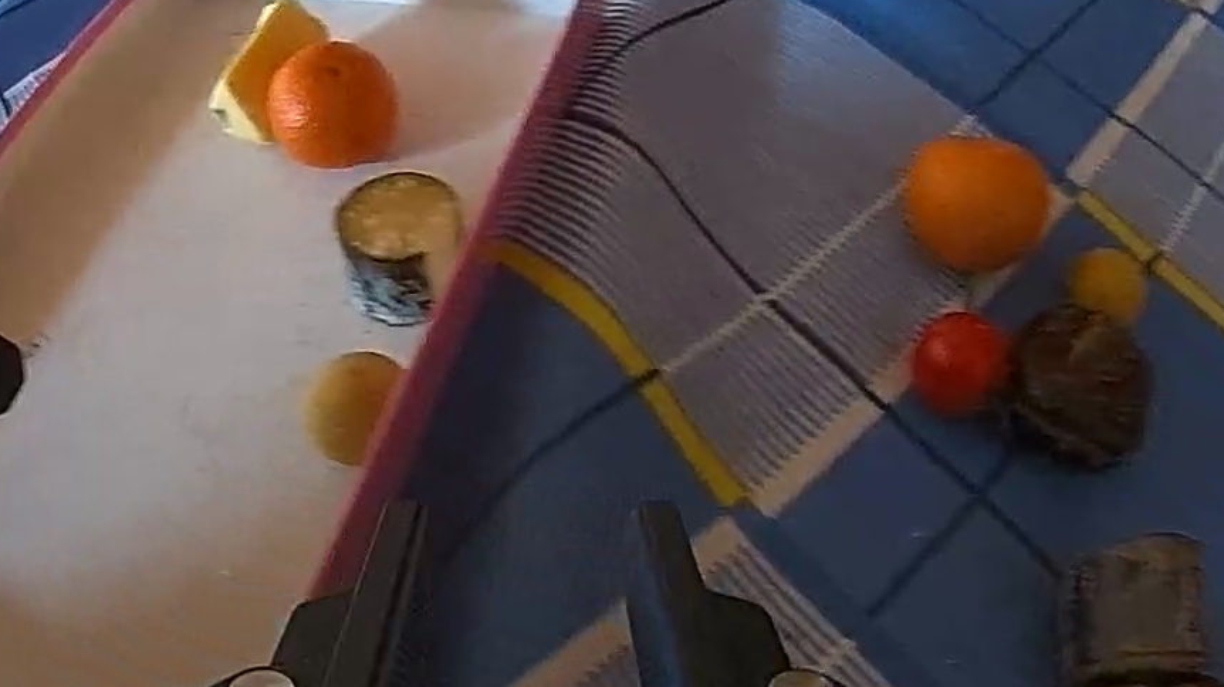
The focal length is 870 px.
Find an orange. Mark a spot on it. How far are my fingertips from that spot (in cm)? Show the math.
Where the fingertips would meet: at (534, 534), depth ≈ 12.9 cm
Orange: at (330, 105), depth ≈ 24.7 cm
Ahead = object depth - fingertip depth = 24.7 - 12.9 = 11.8 cm
Right of the fingertips ≈ -5.9 cm
Down from the fingertips ≈ -9.2 cm
Total distance = √(ahead² + right² + down²) = √(11.8² + (-5.9)² + (-9.2)²) = 16.1 cm
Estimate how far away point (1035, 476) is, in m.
0.193
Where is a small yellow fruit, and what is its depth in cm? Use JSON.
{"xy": [1102, 278], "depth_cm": 20.5}
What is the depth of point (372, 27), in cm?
31.3
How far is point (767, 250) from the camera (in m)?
0.240
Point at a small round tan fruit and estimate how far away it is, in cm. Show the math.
Location: (352, 388)
Opposite edges: (322, 453), (369, 351)
Span in the image = √((369 - 322)² + (453 - 351)²) = 112 px
Physical span ≈ 2.7 cm
Distance from the camera = focal length · physical span / span in the image = 870 · 2.7 / 112 = 21.0 cm
